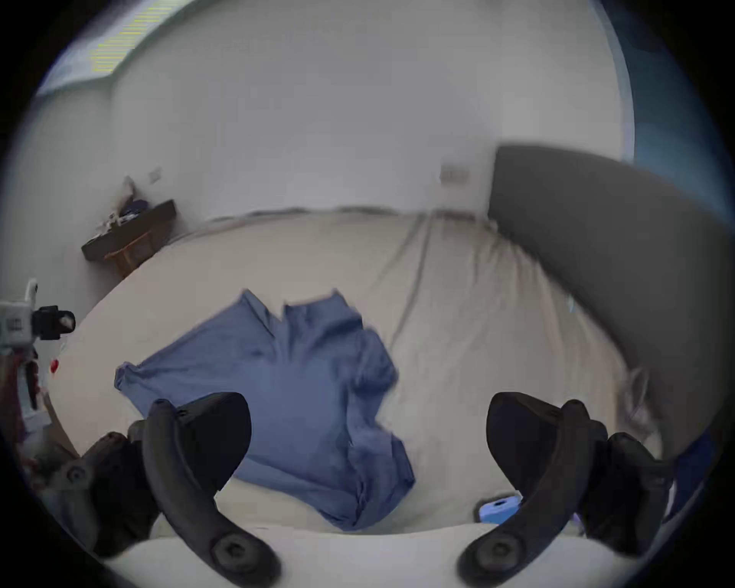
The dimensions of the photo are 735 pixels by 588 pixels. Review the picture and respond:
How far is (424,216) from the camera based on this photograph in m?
1.203

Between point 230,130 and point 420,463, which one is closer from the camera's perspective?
point 420,463

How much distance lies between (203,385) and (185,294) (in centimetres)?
39.3

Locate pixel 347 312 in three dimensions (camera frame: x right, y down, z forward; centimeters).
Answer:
(-4.2, 3.9, 46.1)

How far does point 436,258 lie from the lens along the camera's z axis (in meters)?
0.742

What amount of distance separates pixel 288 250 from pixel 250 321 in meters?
0.403

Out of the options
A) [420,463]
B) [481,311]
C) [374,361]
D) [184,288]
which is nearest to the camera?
[420,463]

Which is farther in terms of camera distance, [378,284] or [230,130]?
[230,130]

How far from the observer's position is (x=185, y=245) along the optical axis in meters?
0.905

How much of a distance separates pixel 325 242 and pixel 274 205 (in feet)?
2.223

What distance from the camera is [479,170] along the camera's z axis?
1.061 m

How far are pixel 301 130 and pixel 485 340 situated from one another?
4.323 feet

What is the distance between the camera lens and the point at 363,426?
0.275 m

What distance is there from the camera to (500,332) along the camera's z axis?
44.0 cm

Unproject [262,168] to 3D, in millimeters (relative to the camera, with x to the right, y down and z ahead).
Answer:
(-641, -772, 1087)

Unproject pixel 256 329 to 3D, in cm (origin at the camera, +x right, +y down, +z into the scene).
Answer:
(-24.4, 7.7, 43.7)

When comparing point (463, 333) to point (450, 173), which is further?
point (450, 173)

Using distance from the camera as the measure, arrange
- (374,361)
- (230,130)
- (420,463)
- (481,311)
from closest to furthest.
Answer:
1. (420,463)
2. (374,361)
3. (481,311)
4. (230,130)

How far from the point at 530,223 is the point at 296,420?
110.3 centimetres

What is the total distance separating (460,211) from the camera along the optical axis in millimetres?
1223

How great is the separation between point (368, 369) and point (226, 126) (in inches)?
61.72

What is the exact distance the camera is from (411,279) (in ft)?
2.034

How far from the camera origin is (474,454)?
237mm
